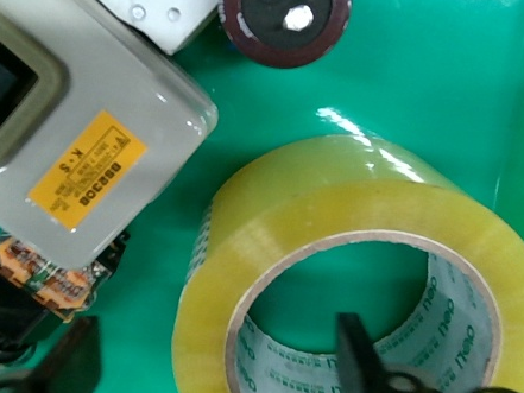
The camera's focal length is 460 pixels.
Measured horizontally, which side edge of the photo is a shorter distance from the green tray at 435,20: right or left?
right

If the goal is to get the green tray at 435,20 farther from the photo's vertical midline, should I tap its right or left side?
left

